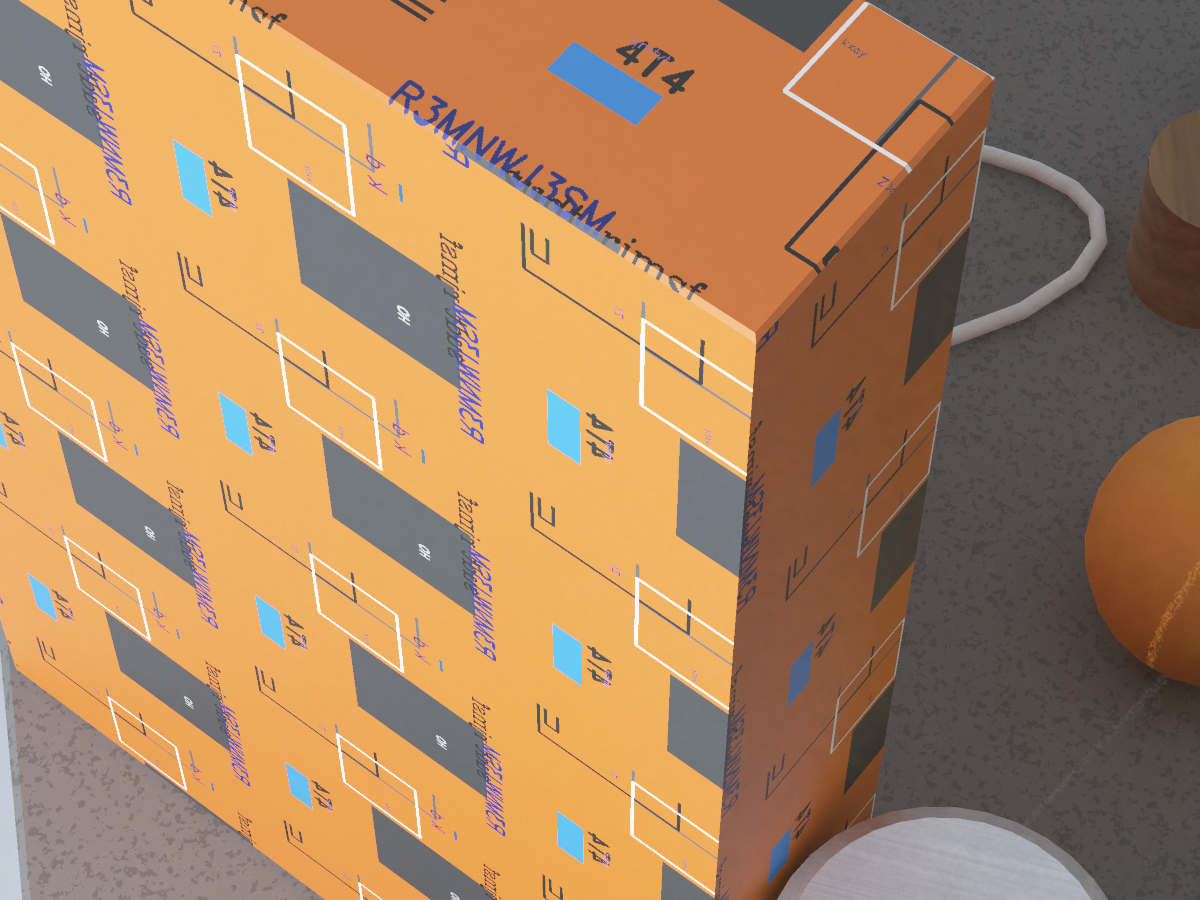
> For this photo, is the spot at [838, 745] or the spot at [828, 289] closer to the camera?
The spot at [828, 289]
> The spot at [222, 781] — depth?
0.715 metres
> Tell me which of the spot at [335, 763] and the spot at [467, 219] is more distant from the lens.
The spot at [335, 763]
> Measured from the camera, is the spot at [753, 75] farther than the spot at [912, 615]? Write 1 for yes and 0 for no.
0
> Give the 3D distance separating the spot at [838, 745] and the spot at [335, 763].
0.115 metres
